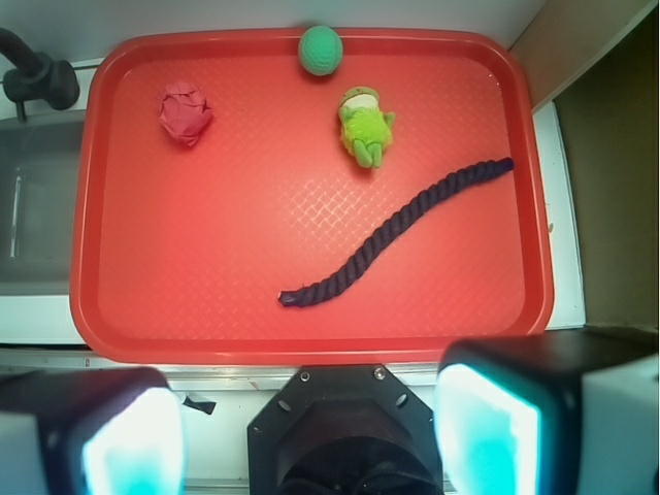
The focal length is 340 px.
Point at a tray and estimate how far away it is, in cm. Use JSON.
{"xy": [206, 340], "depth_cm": 28.4}
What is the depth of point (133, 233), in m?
0.293
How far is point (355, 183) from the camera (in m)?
0.300
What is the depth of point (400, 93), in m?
0.311
